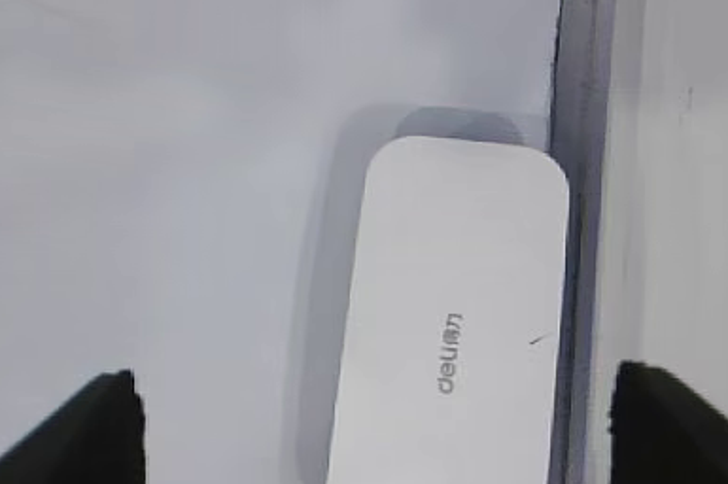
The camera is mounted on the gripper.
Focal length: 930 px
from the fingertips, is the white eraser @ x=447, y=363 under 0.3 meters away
Yep
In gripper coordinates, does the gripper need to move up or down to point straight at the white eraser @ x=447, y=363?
Down
